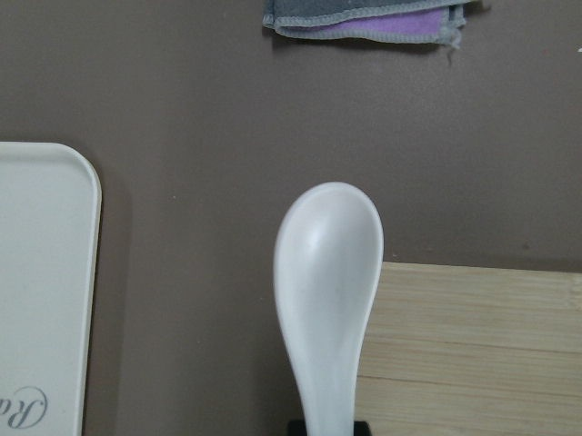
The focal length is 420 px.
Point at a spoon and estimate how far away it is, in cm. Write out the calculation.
Pixel: (330, 240)
Opposite edges: (275, 302), (368, 315)
Apparent size = sqrt((368 - 275)**2 + (315 - 302)**2) = 94 px
Real size ~ 3.4 cm
Depth = focal length * real size / apparent size = 420 * 3.4 / 94 = 15.2 cm
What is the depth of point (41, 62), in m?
0.29
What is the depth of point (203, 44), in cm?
27.7
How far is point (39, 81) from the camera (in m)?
0.29
